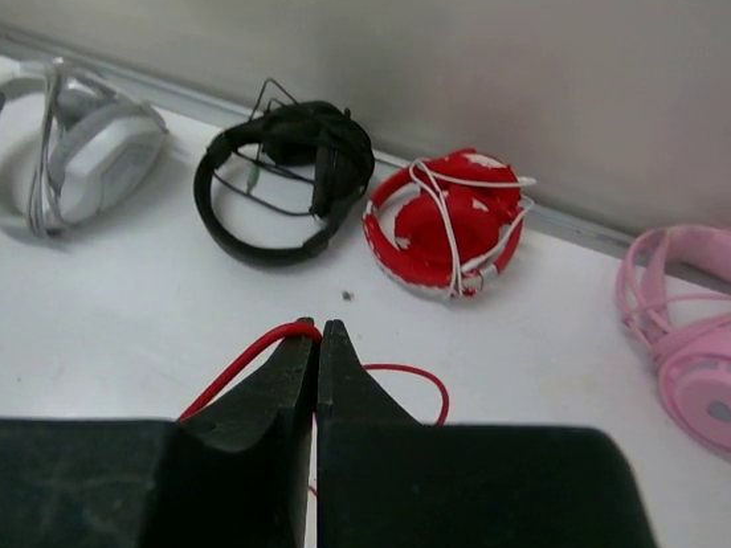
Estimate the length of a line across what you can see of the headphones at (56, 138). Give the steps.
Actual span ≈ 17.1 cm
Edge pixels: (6, 227), (94, 75)
Apparent span = √((94 − 6)² + (227 − 75)²) = 176 px
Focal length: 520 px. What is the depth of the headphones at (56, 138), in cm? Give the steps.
Distance from the camera = focal length × actual span / apparent span = 520 × 17.1 / 176 = 50.5 cm
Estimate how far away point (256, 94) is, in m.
0.611
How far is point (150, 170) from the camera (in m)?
0.569
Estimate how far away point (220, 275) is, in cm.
50.3
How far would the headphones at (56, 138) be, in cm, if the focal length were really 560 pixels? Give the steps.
Distance from the camera = focal length × actual span / apparent span = 560 × 17.1 / 176 = 54.4 cm
